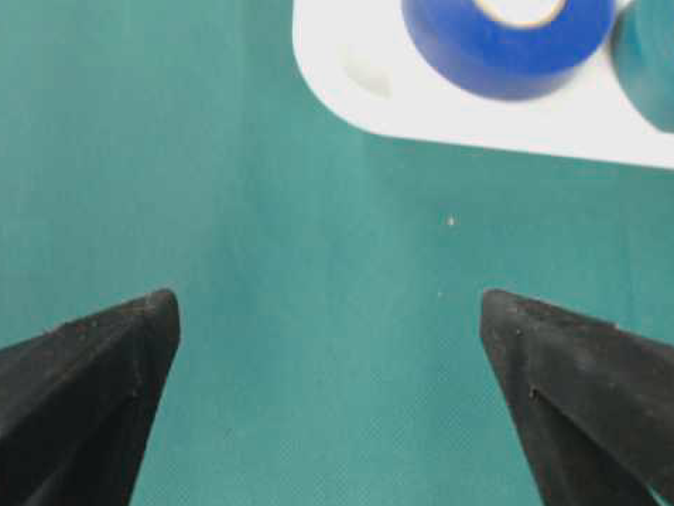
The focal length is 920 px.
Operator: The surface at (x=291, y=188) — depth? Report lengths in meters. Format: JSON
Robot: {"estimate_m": 0.313}
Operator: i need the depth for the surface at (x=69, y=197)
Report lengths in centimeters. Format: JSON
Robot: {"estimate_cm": 29.5}
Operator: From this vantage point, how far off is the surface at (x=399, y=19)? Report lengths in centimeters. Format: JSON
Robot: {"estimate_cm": 34.1}
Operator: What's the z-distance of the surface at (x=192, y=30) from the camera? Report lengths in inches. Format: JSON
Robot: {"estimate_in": 12.8}
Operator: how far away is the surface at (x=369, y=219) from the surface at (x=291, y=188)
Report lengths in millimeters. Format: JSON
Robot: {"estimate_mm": 29}
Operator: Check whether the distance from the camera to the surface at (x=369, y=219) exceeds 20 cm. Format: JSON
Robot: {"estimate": true}
